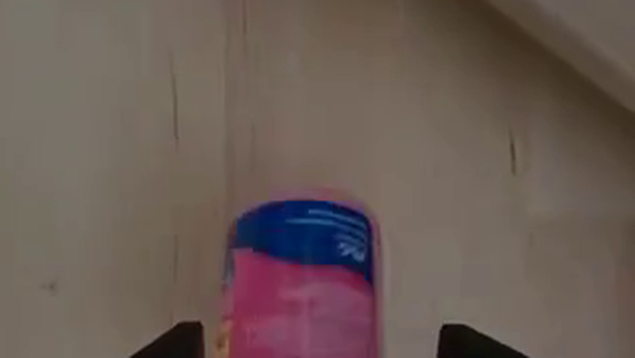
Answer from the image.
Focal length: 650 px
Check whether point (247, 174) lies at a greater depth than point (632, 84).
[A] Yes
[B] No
A
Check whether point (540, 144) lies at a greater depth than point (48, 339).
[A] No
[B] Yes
B
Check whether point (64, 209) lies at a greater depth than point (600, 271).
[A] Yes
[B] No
B
